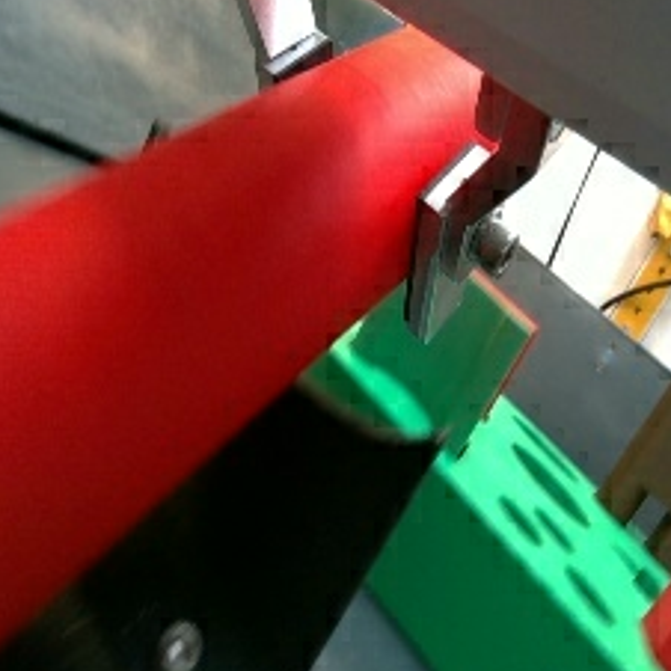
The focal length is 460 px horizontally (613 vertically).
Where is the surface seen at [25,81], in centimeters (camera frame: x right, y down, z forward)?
(-18.9, -11.6, 28.2)

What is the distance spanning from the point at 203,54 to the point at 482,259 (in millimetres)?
410

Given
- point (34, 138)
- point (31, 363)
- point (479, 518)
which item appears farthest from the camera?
point (34, 138)

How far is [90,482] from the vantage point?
0.261 feet

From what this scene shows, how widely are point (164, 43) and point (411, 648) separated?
39.2cm

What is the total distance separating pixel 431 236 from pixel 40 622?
0.350 feet

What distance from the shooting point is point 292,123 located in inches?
3.97

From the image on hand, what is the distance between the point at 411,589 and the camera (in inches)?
7.06

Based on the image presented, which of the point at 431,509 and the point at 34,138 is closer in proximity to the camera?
the point at 431,509

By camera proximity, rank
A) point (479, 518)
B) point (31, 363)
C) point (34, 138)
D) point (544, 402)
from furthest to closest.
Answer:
point (544, 402) → point (34, 138) → point (479, 518) → point (31, 363)

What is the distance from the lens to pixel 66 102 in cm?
30.5

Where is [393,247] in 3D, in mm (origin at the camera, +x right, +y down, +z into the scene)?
(14, -16, 111)

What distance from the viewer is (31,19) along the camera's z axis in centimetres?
29.1

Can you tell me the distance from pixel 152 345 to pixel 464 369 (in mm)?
145

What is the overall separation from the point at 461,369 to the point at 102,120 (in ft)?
0.93

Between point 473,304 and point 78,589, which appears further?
point 473,304

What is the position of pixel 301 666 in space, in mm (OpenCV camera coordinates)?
(-9, 66, 123)

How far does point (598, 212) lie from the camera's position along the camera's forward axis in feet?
1.83

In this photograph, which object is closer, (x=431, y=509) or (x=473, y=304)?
(x=431, y=509)

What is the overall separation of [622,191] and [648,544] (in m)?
0.36

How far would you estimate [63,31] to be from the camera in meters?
0.31

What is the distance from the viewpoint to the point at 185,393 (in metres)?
0.09

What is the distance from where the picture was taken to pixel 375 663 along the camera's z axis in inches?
6.37
